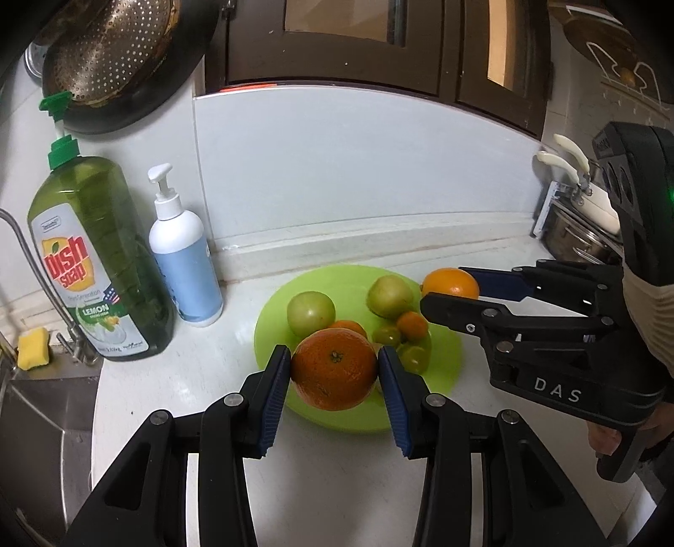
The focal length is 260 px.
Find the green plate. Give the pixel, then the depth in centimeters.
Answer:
[358,420], 19.4 centimeters

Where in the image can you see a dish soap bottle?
[100, 256]

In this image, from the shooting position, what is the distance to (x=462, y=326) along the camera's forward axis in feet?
0.41

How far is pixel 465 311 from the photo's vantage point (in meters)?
0.12

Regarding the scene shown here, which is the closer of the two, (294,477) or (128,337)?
(294,477)

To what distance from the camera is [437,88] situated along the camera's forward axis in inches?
12.75

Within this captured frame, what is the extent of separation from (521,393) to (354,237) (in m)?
0.32

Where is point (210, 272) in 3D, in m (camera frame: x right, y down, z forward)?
(-0.133, -0.015, 0.257)

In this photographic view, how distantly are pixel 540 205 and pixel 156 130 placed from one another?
2.673 ft

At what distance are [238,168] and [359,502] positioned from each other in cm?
35.8

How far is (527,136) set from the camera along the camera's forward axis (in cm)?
36.0

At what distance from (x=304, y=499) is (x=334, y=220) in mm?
337

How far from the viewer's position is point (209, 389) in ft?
0.73

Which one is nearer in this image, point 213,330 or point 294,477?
point 294,477

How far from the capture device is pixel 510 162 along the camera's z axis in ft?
1.27

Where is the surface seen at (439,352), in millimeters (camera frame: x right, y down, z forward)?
(112, 71, 253)

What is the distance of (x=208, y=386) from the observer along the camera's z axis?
0.23 m

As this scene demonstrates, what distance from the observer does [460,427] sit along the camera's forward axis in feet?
0.20

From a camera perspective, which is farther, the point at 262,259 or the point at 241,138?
the point at 262,259

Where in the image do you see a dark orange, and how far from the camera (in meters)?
(334, 374), 0.104 meters

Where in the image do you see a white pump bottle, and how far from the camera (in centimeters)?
[185, 261], 22.0 centimeters
